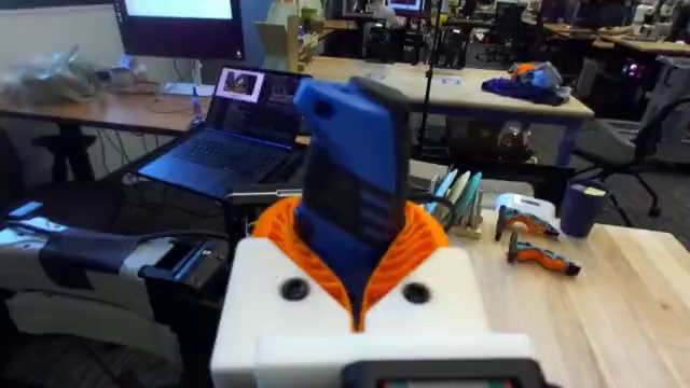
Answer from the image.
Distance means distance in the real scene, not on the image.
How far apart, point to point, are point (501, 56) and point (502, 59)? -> around 11.8 centimeters
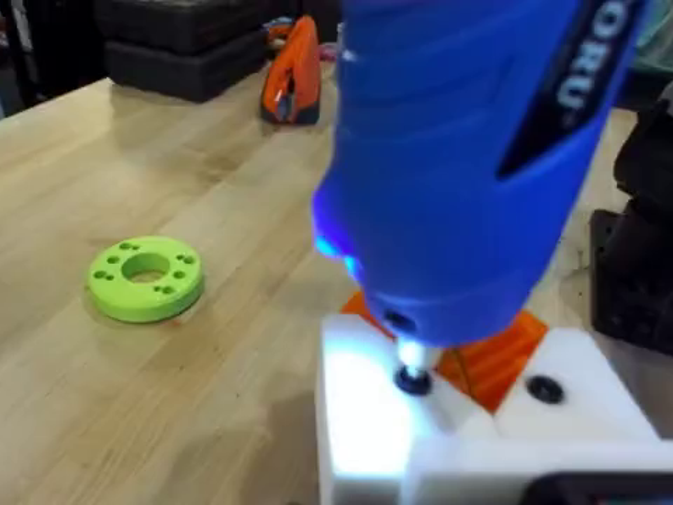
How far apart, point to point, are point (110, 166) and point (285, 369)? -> around 34.3 centimeters
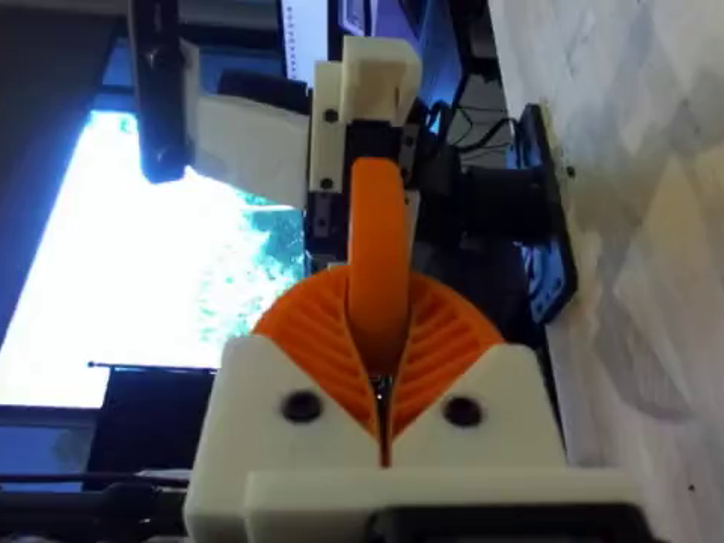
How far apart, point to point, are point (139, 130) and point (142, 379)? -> around 193.1 centimeters
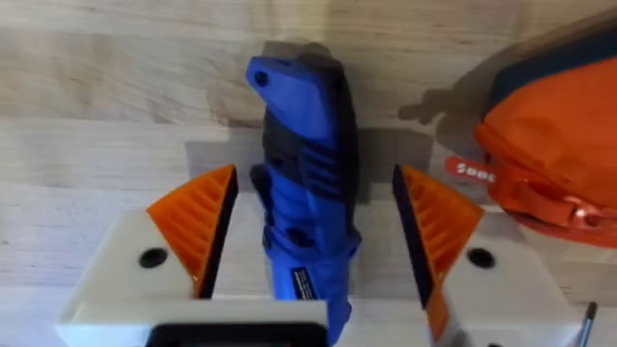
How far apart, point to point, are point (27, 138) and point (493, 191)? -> around 24.2 centimeters
